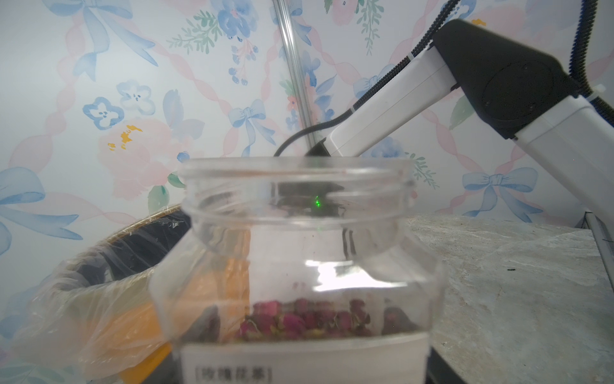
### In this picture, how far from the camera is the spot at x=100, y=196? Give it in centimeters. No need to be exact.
about 46 centimetres

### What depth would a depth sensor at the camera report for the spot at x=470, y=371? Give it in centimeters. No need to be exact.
about 29 centimetres

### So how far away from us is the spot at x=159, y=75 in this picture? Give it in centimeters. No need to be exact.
about 52 centimetres

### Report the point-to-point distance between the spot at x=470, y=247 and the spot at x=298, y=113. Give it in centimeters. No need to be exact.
about 68 centimetres

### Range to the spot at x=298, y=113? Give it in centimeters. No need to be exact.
about 85 centimetres

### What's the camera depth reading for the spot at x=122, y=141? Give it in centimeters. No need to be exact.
about 48 centimetres

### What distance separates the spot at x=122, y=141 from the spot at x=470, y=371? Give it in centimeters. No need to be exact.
about 74 centimetres

